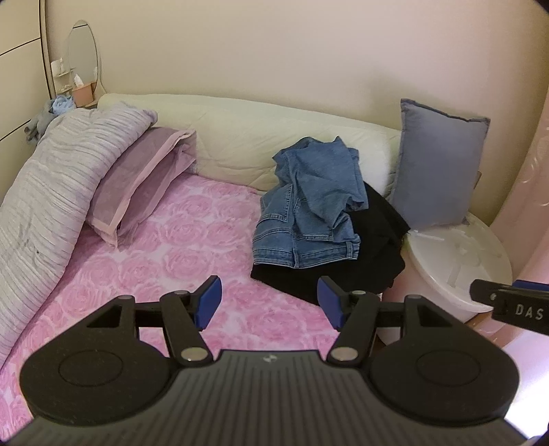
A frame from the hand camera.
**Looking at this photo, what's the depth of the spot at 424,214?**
27.7 inches

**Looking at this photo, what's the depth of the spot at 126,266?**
25.9 inches

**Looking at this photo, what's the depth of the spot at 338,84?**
30.6 inches

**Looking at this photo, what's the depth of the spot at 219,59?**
32.9 inches

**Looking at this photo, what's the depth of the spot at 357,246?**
23.6 inches

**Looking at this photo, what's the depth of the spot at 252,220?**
31.1 inches

